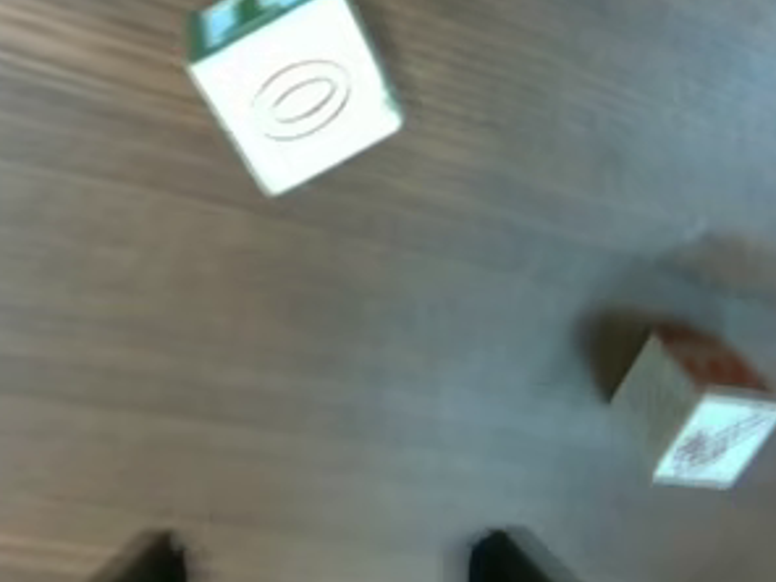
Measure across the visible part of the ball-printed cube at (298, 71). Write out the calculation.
True span ≈ 3.0 cm
Edges: (219, 115), (366, 34)
Apparent span = √((366 - 219)² + (115 - 34)²) = 168 px
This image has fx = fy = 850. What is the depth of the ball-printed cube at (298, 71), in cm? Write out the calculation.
Depth = focal length · true span / apparent span = 850 · 3.0 / 168 = 15.2 cm
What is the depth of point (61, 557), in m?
0.249
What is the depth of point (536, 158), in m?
0.206
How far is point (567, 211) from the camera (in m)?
0.216
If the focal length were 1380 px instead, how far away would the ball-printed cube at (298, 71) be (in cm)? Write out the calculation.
Depth = focal length · true span / apparent span = 1380 · 3.0 / 168 = 24.6 cm
